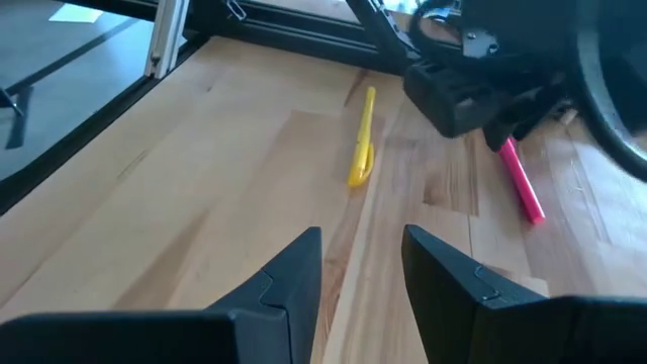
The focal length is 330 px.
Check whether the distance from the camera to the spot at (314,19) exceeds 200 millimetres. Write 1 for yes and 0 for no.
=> 1
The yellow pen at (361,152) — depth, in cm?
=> 27.1 centimetres
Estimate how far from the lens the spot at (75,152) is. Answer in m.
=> 0.252 metres
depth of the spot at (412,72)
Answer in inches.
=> 7.9 inches
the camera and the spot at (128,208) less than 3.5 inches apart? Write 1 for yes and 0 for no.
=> 0
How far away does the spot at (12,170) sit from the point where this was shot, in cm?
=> 23.4 centimetres
